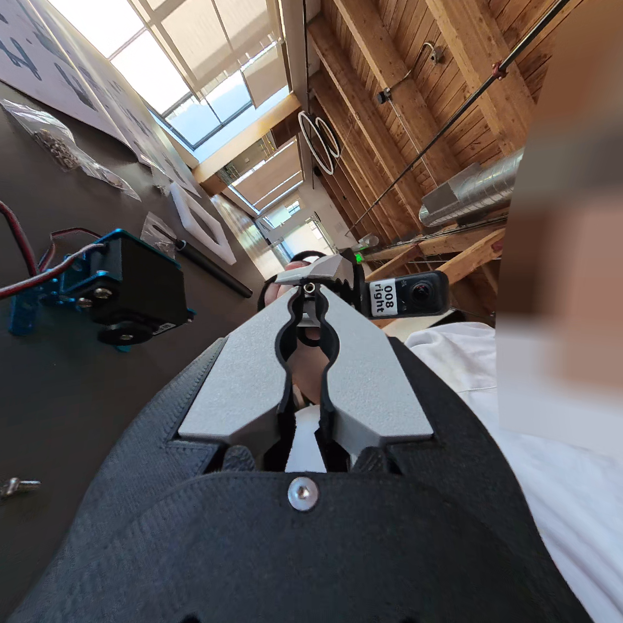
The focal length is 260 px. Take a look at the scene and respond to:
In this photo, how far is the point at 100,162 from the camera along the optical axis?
280 mm

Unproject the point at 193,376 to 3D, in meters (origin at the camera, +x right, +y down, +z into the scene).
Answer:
(-0.036, 0.020, 0.080)

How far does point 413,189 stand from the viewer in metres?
4.527

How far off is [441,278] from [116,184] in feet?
1.124

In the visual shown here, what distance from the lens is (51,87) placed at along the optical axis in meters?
0.270

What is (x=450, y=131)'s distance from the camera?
3.198 meters

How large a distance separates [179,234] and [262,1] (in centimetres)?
542.5

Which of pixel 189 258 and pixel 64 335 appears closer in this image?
pixel 64 335

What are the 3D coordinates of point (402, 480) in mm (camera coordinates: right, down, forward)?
(18, 34, 52)

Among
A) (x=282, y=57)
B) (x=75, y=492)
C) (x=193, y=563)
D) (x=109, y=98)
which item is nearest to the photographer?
(x=193, y=563)

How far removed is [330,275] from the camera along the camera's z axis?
170mm

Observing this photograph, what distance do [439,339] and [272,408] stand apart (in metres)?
0.312

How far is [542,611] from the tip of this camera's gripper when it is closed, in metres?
0.133

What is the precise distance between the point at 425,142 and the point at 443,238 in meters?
1.251

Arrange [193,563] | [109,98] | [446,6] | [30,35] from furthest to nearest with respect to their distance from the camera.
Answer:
[446,6] → [109,98] → [30,35] → [193,563]

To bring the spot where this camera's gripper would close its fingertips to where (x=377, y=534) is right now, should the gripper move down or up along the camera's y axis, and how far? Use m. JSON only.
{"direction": "down", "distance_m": 0.053}

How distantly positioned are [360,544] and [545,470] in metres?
0.222

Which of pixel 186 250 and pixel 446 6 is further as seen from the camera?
pixel 446 6

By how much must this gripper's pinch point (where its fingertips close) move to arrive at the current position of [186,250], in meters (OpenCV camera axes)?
(-0.155, -0.061, 0.171)

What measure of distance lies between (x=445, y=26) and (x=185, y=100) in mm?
4166

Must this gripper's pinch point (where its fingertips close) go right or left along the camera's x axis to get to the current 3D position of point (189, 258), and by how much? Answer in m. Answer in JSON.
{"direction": "left", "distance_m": 0.158}

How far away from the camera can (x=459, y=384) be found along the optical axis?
10.48 inches

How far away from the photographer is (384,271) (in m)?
4.688

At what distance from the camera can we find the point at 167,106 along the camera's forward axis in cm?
441.8

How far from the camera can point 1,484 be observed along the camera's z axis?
92 mm

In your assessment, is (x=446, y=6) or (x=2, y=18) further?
(x=446, y=6)

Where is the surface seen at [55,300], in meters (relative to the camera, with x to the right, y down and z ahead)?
(-0.140, -0.006, 0.143)
